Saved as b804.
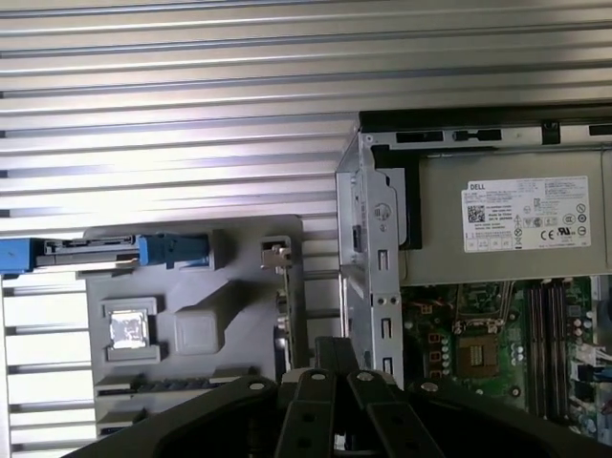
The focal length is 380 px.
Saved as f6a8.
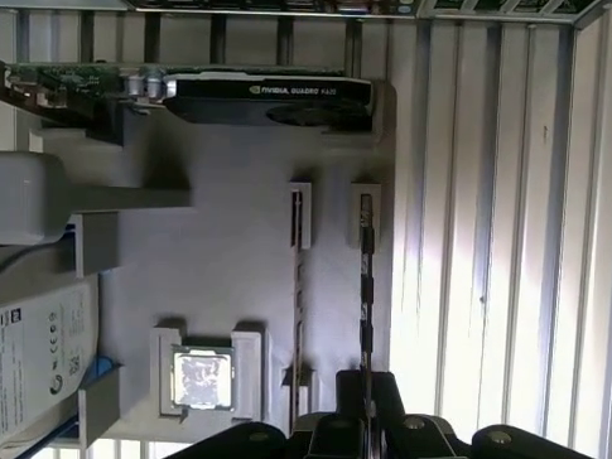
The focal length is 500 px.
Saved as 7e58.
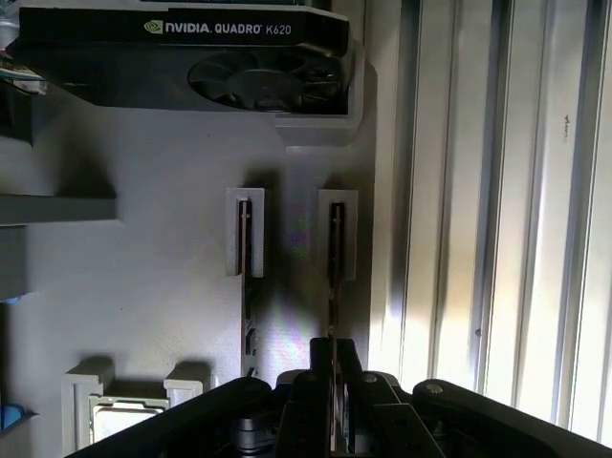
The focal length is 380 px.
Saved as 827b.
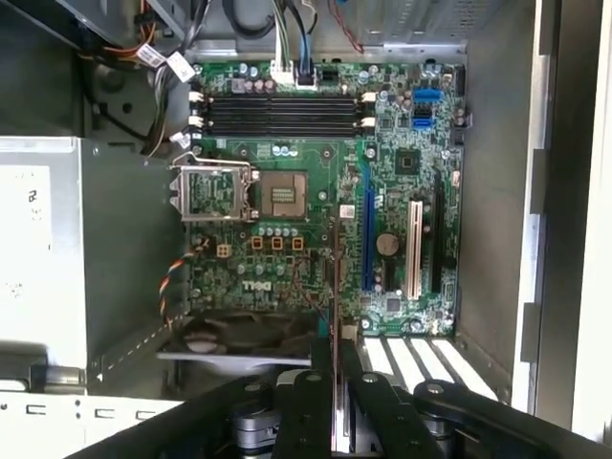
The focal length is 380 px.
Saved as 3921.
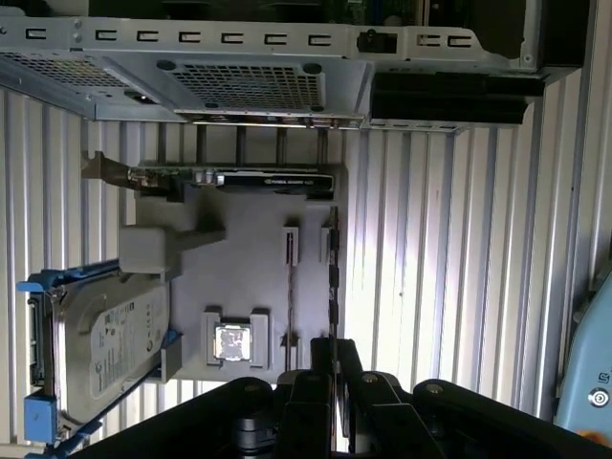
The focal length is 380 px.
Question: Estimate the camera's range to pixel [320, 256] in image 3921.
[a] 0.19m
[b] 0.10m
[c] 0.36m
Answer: c

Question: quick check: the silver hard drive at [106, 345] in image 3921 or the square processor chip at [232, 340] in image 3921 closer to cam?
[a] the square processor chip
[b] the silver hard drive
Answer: b

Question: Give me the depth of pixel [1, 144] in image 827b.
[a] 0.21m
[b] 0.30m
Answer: a

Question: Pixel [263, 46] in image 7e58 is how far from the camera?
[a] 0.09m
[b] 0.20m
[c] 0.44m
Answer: a

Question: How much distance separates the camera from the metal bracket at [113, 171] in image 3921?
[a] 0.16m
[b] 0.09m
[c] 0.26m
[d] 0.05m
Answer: c

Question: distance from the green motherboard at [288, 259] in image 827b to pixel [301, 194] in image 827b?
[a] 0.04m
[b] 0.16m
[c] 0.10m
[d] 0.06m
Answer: d

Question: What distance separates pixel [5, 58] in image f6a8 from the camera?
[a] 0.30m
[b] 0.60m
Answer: a

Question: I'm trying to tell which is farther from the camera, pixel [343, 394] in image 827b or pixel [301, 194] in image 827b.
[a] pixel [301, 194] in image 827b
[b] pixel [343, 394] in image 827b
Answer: a

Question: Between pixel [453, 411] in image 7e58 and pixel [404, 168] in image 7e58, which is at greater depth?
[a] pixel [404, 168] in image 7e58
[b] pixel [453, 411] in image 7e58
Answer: a

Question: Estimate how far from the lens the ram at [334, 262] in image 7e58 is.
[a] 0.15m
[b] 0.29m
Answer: a

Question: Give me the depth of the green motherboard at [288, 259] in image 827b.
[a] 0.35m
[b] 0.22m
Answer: a

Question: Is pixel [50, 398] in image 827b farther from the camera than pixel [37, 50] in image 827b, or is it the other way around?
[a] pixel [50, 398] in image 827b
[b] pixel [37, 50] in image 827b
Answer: b

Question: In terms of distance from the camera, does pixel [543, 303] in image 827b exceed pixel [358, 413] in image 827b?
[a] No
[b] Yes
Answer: b

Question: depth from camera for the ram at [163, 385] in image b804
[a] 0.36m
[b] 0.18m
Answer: a

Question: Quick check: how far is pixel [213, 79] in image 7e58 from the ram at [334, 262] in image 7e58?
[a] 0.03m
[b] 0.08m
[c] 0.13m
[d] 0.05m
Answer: b

